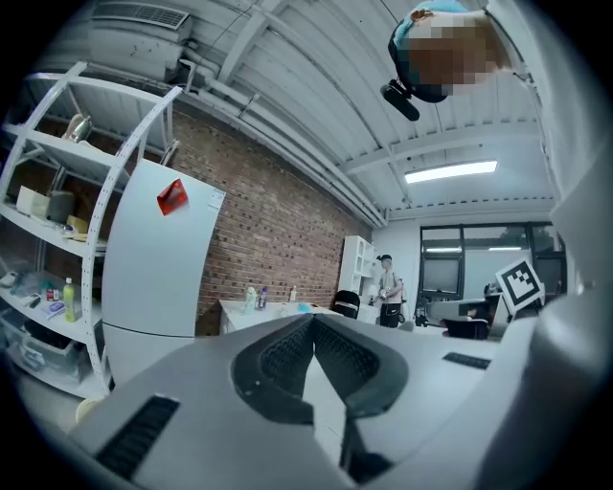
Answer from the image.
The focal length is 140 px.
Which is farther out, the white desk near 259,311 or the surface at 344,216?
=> Probably the surface at 344,216.
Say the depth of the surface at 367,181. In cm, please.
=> It's 239.6 cm away.
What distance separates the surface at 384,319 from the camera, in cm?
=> 209.5 cm from the camera.
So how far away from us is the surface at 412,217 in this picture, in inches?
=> I'd say 111.4 in.
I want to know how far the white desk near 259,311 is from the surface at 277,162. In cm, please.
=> That's roughly 168.4 cm.
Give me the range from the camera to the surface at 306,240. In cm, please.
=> Around 195.7 cm.
